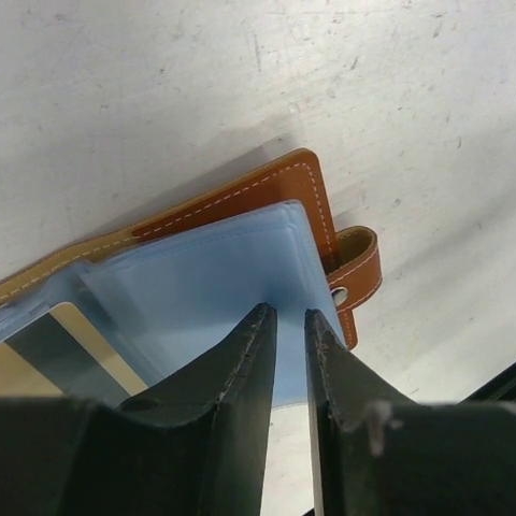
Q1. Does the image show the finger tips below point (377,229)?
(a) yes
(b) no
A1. (a) yes

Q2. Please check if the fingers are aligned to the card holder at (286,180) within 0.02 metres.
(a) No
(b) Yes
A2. (a) No

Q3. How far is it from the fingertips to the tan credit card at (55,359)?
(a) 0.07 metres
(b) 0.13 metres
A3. (a) 0.07 metres

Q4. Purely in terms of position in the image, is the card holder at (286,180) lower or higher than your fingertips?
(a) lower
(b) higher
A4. (b) higher

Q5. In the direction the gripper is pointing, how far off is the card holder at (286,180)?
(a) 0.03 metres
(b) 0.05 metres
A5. (a) 0.03 metres

